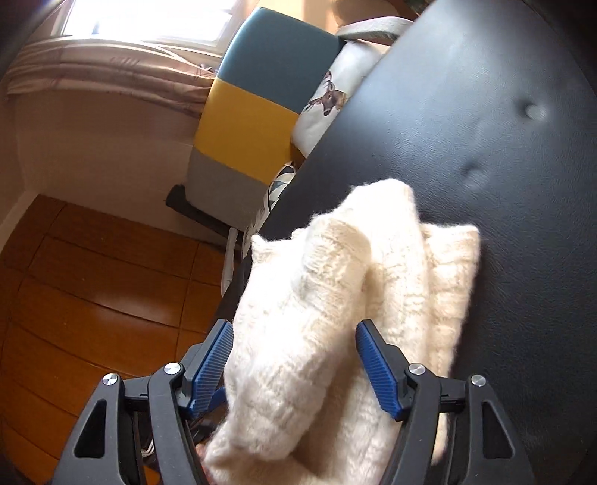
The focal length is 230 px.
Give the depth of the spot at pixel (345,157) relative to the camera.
0.296 metres
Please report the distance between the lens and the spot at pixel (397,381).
0.070 metres
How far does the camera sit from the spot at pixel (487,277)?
0.101 metres
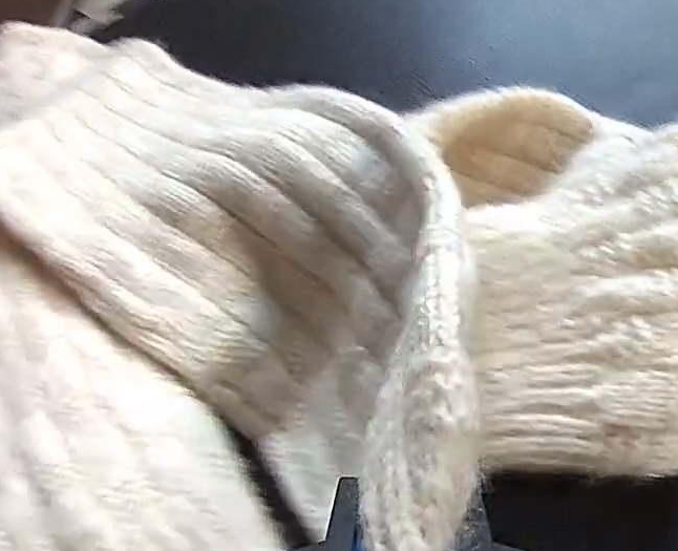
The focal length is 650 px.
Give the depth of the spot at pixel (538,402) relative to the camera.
0.147 metres
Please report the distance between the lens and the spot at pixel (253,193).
0.211 metres
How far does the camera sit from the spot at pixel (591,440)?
0.139 metres
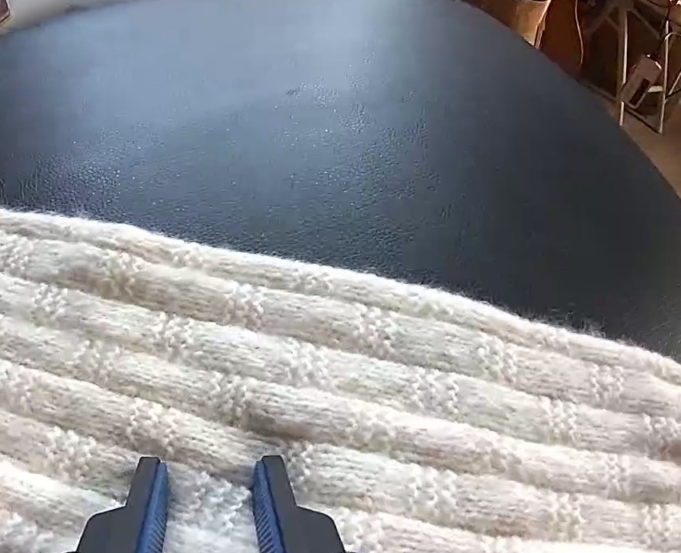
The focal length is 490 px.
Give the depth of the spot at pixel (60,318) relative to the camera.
0.140 metres
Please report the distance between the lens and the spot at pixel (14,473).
0.106 metres
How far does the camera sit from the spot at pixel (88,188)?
0.178 metres
